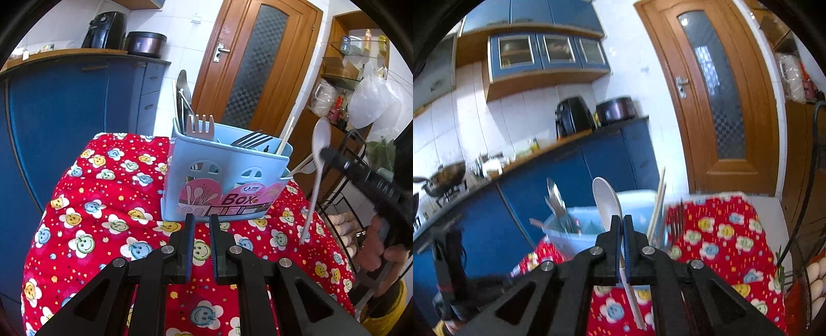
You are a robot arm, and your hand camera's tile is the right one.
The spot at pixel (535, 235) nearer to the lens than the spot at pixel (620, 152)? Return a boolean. true
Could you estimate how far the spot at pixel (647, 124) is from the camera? The spot at pixel (647, 124) sits 1362 mm from the camera.
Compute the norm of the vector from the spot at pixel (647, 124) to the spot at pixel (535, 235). A string stretched from the spot at pixel (647, 124) to the spot at pixel (535, 235) would measure 1231 mm.
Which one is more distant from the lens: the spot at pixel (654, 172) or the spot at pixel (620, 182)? Of the spot at pixel (654, 172) and the spot at pixel (620, 182), the more remote from the camera is the spot at pixel (654, 172).
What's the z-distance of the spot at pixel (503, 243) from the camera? Along the camera's viewing axis, the spot at pixel (503, 243) is 503 mm out.
